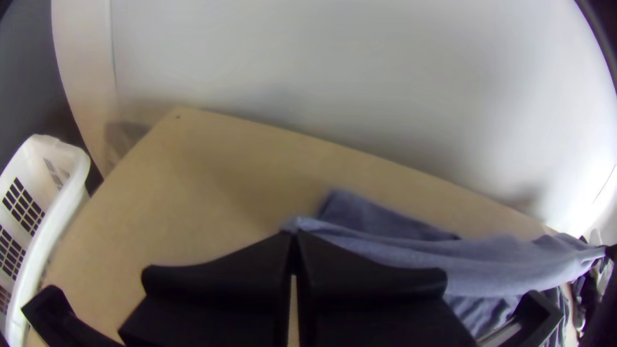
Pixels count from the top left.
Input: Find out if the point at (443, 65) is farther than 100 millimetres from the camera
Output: Yes
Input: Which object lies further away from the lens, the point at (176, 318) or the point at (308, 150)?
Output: point at (308, 150)
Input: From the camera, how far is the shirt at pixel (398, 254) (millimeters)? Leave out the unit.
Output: 179
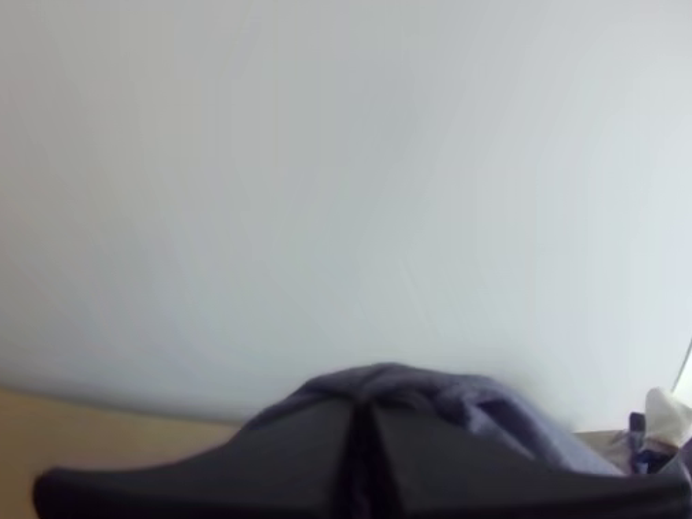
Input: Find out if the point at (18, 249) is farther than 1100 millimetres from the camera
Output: No
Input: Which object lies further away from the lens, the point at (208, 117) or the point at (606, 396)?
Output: point at (606, 396)
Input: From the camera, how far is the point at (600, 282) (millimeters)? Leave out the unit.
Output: 834
